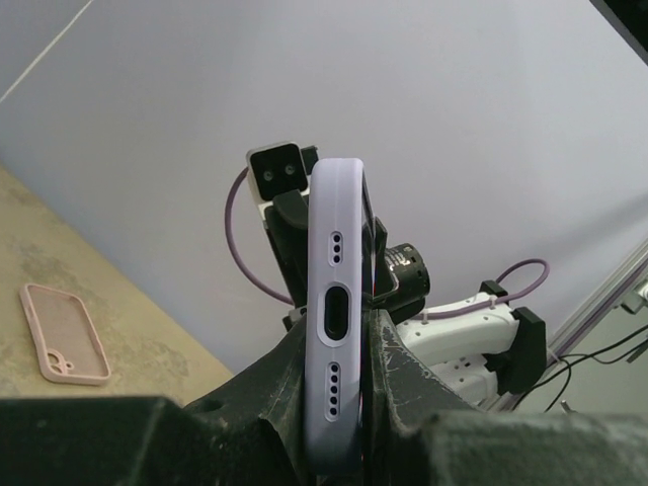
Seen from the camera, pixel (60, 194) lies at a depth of 809 mm.
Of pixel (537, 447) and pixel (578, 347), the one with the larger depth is pixel (578, 347).
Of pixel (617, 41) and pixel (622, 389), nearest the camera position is pixel (617, 41).
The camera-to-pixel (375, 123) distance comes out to 769 mm.
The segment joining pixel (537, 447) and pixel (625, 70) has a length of 931 mm.
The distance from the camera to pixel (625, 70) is 725 mm.
